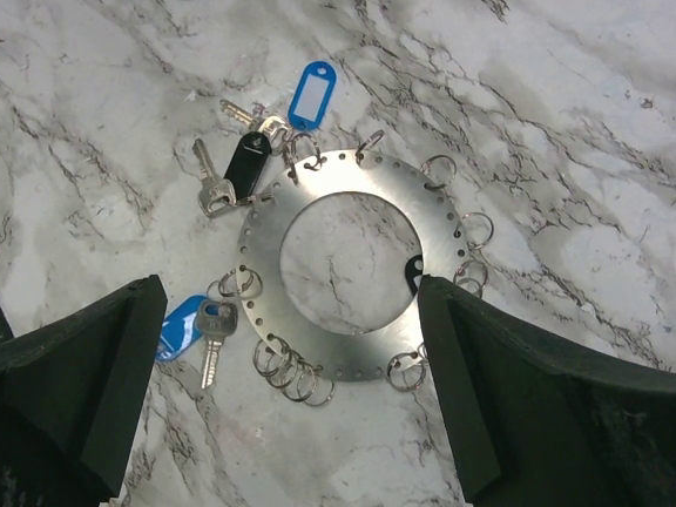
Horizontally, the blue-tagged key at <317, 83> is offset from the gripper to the right.
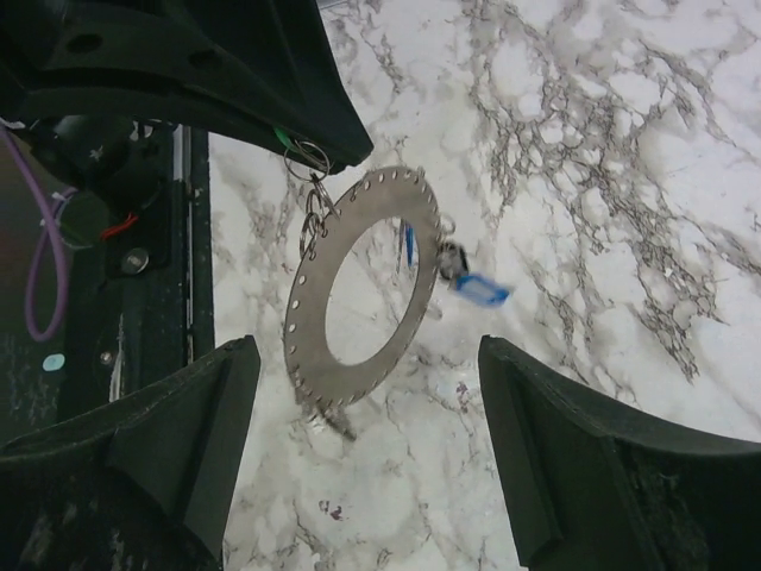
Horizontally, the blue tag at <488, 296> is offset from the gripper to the right.
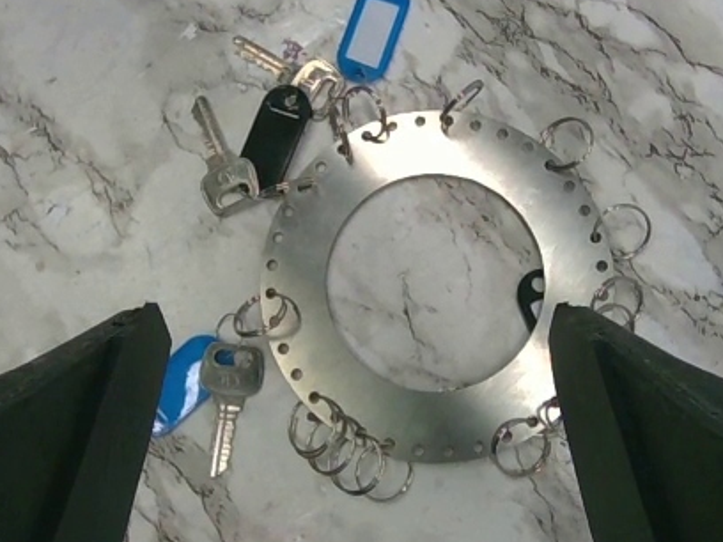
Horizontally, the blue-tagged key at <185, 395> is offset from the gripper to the left.
